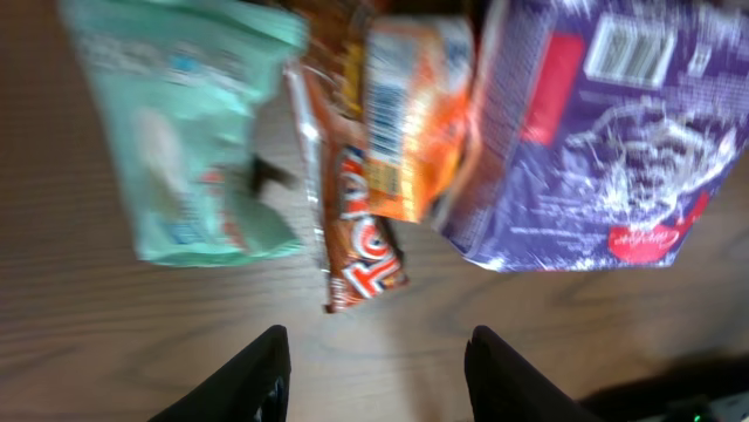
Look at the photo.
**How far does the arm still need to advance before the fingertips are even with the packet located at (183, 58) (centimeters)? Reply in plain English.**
Counting only the direction the gripper points, the packet located at (183, 58) is ahead of the jaw tips by 5.7 cm.

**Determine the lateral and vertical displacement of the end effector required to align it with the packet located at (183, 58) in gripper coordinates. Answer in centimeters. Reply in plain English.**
The alignment correction needed for the packet located at (183, 58) in the tool frame is 6.0 cm to the left and 6.3 cm up.

